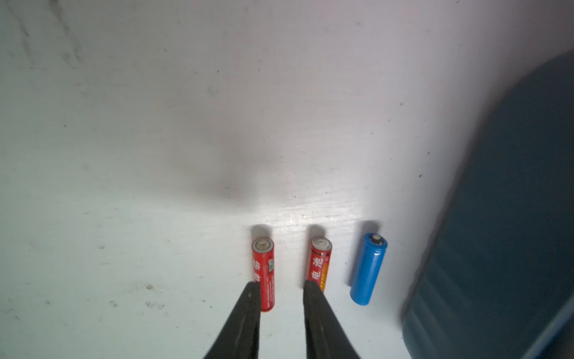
| the red battery horizontal offset from tool tip | 0.5 inches to the left. |
